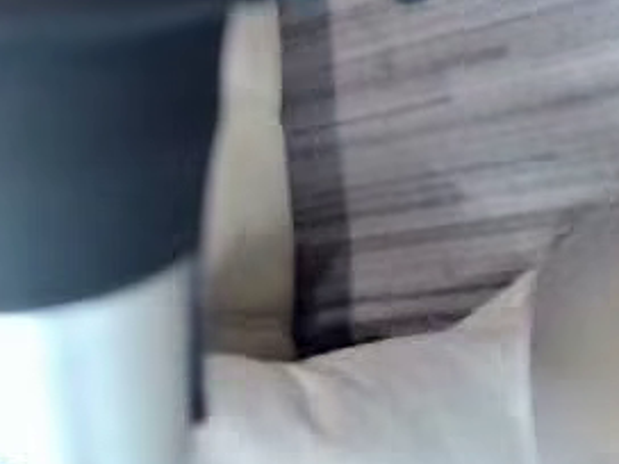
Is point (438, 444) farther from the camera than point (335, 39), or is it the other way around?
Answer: point (335, 39)
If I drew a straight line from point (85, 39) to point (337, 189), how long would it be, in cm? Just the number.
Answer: 63.5
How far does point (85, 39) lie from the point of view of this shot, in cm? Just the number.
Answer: 3.9
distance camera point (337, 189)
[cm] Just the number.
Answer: 67.2
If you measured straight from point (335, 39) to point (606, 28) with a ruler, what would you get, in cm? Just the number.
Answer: 25.5
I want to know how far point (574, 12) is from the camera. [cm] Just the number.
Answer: 60.1
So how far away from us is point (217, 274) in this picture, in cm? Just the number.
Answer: 55.0
